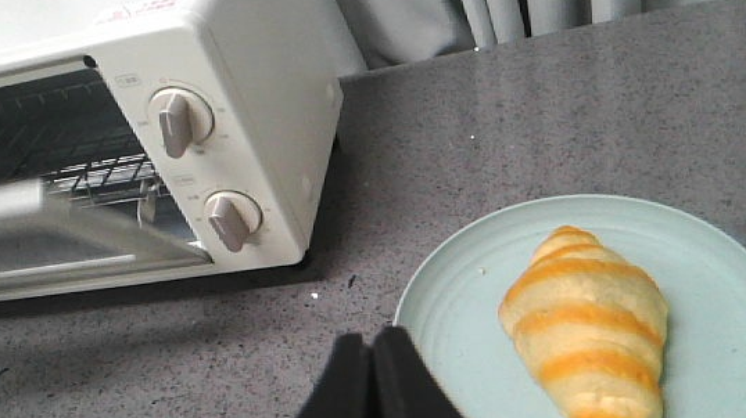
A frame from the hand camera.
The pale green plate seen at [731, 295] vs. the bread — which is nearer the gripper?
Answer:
The bread.
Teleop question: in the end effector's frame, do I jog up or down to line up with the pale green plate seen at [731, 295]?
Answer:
Down.
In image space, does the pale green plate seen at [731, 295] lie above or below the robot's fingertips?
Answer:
Above.
